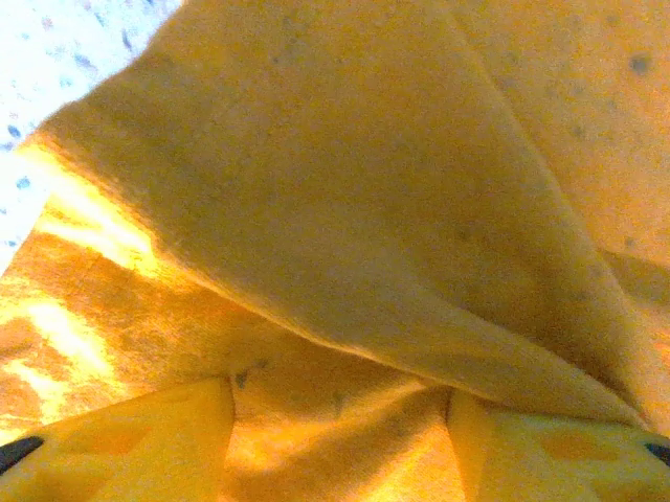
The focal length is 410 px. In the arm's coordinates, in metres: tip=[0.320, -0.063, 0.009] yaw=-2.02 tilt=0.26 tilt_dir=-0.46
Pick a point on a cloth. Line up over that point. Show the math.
Cloth: at (359, 209)
Where the gripper would land: (340, 400)
Error right in the picture ≈ 0.003 m
Error up in the picture ≈ 0.044 m
Picture right, in the arm's axes = (cos(yaw), sin(yaw)) = (cos(-2.02), sin(-2.02)) = (-0.434, -0.901)
Picture up, in the arm's axes = (-sin(yaw), cos(yaw)) = (0.901, -0.434)
Move = error right · picture right + error up · picture up = 0.003 · (-0.434, -0.901) + 0.044 · (0.901, -0.434) = (0.038, -0.022) m
Target = tip + move = (0.320, -0.063) + (0.038, -0.022) = (0.358, -0.085) m
Length of the move = √(0.038² + (-0.022)²) = 0.044 m
Lined up already (within 0.02 m)? 0.044 ≥ 0.02, so no
